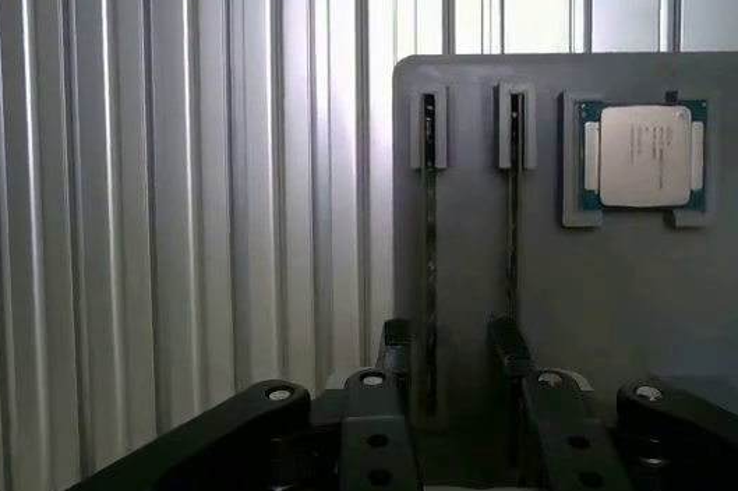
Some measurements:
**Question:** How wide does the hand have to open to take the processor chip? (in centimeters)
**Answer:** 4 cm

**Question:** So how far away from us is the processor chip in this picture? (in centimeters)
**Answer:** 23 cm

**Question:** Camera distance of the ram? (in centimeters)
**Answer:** 24 cm

